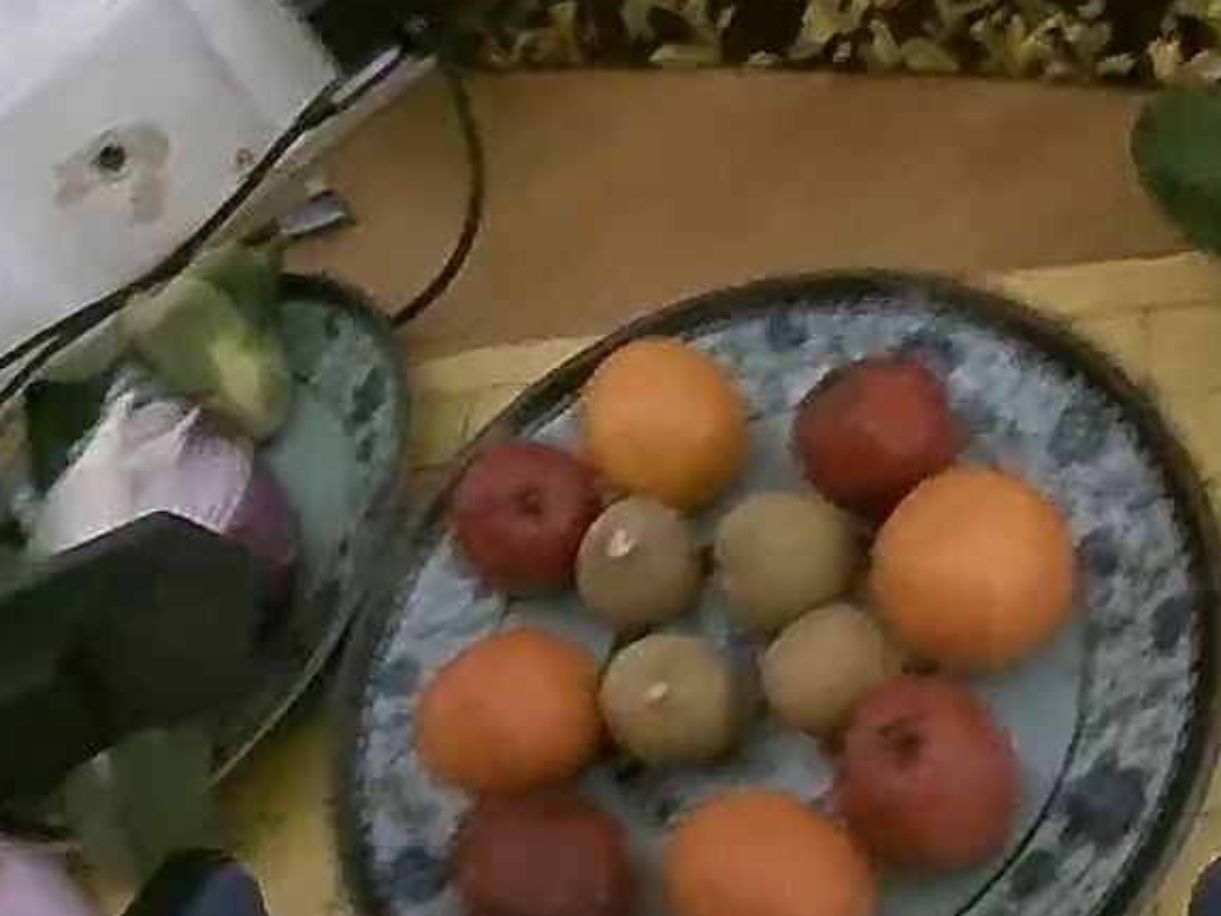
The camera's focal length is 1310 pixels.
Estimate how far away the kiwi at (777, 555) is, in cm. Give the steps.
Actual size ≈ 2.6 cm
Endpoints: (724, 586), (847, 517)
Size in the image = √((847 − 724)² + (586 − 517)²) = 141 px
Distance = focal length × actual size / size in the image = 1310 × 2.6 / 141 = 24.2 cm
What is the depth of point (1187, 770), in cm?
19.3
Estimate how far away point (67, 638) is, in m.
0.107
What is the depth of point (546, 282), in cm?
35.6
